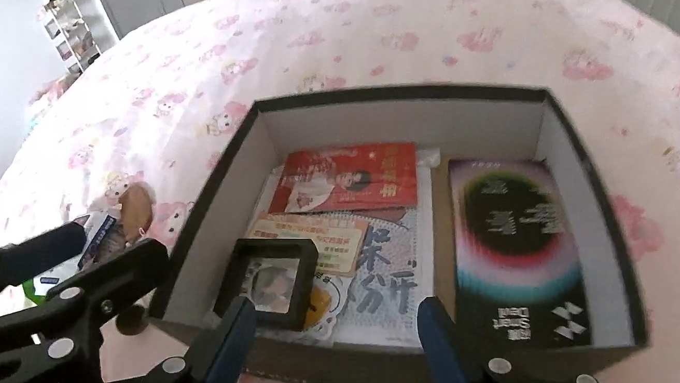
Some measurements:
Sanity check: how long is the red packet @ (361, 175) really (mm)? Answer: The physical length of the red packet @ (361, 175) comes to roughly 132 mm.
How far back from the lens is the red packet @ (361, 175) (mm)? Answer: The camera sees the red packet @ (361, 175) at a depth of 294 mm.
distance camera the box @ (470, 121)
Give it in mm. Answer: The distance between the lens and the box @ (470, 121) is 275 mm.
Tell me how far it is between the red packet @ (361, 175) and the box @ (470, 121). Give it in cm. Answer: The box @ (470, 121) lies at a distance from the red packet @ (361, 175) of about 11.9 cm.
